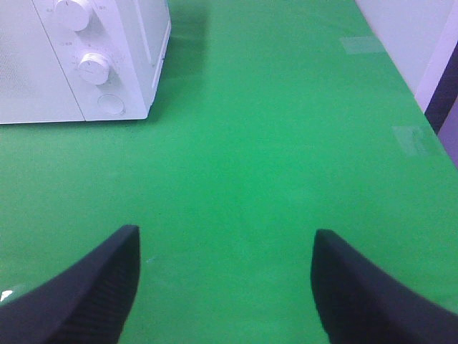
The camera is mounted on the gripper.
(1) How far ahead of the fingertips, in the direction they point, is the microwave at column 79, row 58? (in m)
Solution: 0.371 meters
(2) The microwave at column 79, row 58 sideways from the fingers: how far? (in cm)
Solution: 18.0 centimeters left
